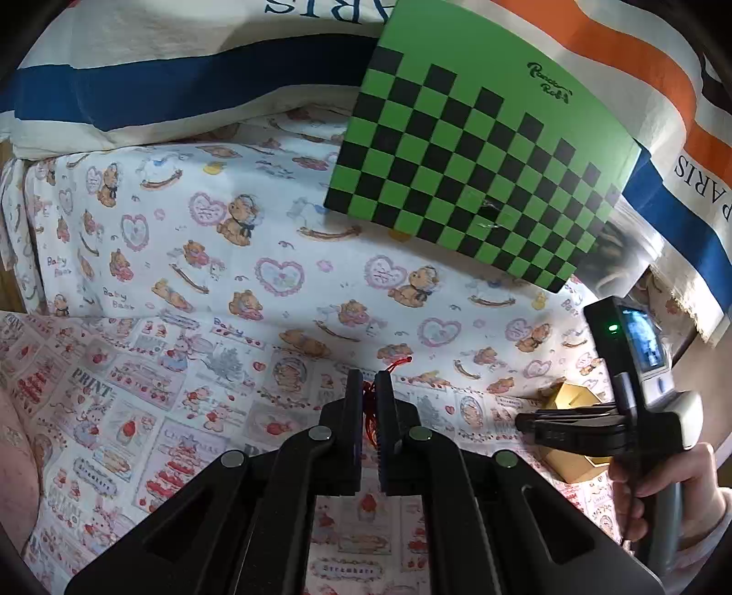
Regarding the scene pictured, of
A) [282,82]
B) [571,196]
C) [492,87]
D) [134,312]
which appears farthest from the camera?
[134,312]

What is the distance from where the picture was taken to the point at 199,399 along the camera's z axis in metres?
0.170

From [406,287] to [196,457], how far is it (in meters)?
0.185

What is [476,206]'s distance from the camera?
0.447ft

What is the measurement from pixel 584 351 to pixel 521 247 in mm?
192

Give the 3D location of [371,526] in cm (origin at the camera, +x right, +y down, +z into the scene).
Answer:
(0.5, 14.1, 13.9)

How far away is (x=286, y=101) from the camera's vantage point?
197mm

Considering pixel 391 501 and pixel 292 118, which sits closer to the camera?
pixel 391 501

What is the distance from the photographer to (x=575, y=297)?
0.196 m

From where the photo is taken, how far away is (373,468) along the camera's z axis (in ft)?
0.567

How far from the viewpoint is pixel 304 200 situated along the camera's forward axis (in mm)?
161

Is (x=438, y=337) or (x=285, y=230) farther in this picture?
(x=438, y=337)

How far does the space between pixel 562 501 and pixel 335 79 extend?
0.293m

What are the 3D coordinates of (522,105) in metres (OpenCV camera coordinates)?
(0.078, -0.099, 0.096)

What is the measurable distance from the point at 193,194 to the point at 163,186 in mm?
28

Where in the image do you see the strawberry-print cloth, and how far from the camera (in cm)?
[160, 412], 15.0 cm

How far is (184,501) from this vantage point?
0.148 feet

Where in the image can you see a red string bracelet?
(370, 404)

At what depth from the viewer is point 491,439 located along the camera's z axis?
0.225 m

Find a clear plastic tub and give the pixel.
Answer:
(618, 256)
